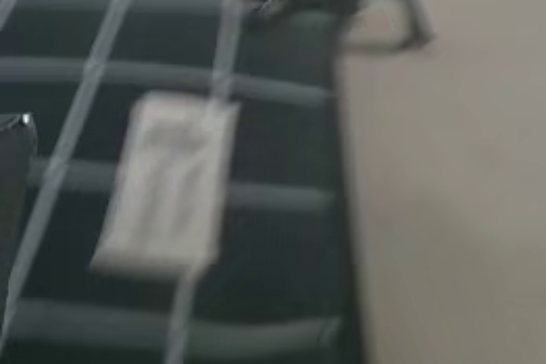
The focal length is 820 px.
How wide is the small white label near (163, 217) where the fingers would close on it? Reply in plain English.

The width across the small white label near (163, 217) works out to 27mm.

